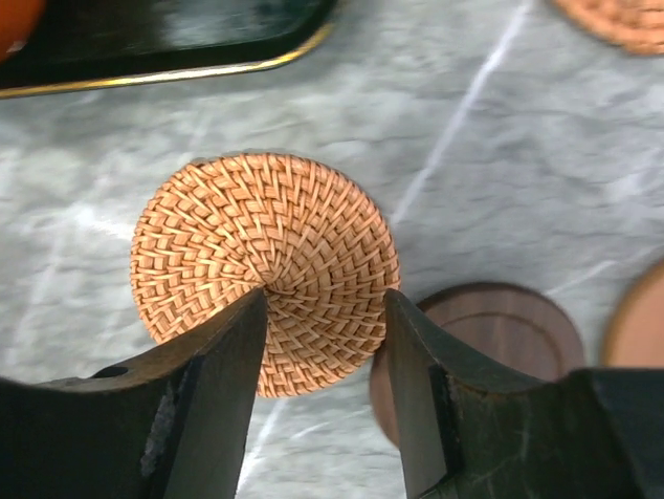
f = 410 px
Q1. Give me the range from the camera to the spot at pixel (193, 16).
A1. 126 mm.

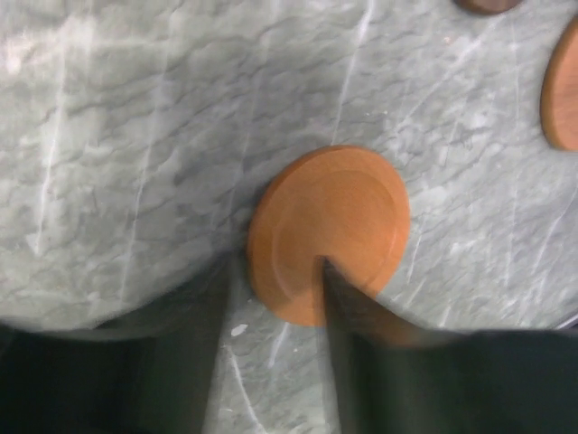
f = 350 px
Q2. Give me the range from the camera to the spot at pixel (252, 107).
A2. 137 mm.

